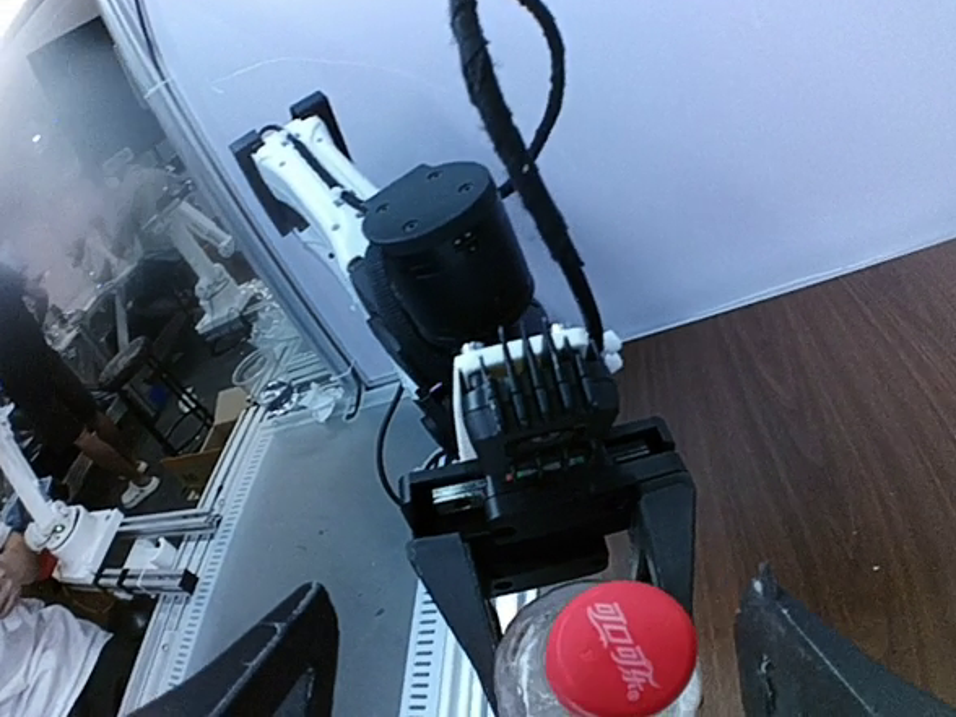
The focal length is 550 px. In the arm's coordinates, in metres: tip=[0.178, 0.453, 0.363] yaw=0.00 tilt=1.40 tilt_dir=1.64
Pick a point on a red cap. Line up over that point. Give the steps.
Red cap: at (623, 639)
Spot straight below the gripper: (537, 619)
Offset right in the picture: about 0.015 m
Offset up in the picture: about -0.006 m
Picture right, in the arm's axes = (cos(yaw), sin(yaw)) = (cos(0.00), sin(0.00)) = (1.000, 0.000)
Picture up, in the arm's axes = (-sin(yaw), cos(yaw)) = (0.000, 1.000)
Move = offset right * picture right + offset up * picture up = 0.015 * (1.000, 0.000) + (-0.006) * (0.000, 1.000) = (0.015, -0.006) m
Goal = tip + move = (0.178, 0.453) + (0.015, -0.006) = (0.193, 0.447) m
Distance to move = sqrt(0.015^2 + (-0.006)^2) = 0.016 m
Already lined up (within 0.02 m)? 0.016 < 0.02, so yes
